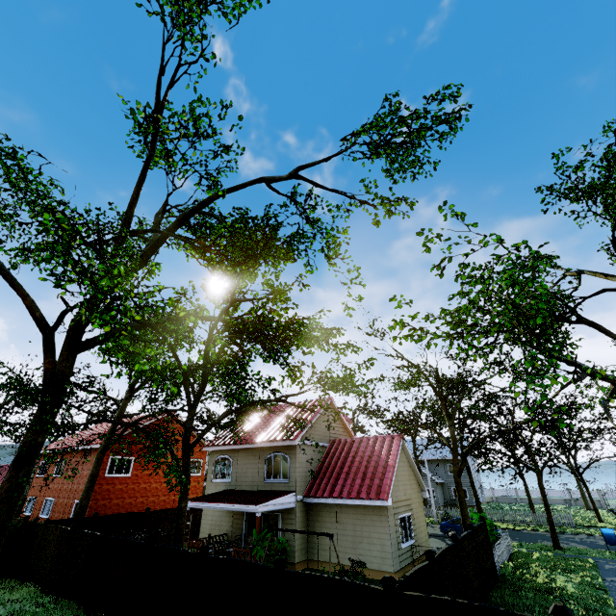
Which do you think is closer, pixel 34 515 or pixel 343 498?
pixel 343 498

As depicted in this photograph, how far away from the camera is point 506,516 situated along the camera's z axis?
3222cm

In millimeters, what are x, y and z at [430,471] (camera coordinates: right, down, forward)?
(18428, 24498, 46250)

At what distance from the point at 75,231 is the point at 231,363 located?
6.86 metres

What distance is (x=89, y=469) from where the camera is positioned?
24.7 meters

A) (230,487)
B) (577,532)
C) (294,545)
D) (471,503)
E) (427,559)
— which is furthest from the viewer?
(471,503)

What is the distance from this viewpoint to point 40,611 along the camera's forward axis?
11516 mm

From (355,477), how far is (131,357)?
45.9 ft

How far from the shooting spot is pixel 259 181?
653 inches

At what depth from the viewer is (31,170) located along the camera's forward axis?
50.3 feet

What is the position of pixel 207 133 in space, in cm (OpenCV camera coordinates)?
(-376, -653, 1152)

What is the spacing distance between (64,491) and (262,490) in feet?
61.8

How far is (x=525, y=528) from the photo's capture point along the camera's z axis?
2869 cm

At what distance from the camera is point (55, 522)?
17188mm

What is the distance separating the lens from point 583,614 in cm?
1094

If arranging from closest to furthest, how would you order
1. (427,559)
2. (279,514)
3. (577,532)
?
(427,559) → (279,514) → (577,532)

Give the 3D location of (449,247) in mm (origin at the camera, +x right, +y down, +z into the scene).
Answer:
(2425, -1028, 5262)

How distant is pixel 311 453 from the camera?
19906 millimetres

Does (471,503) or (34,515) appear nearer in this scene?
(34,515)

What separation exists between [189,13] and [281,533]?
76.4 ft

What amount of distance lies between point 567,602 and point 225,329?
18220 mm

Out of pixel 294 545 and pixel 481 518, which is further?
pixel 294 545

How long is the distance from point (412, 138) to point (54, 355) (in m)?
18.9
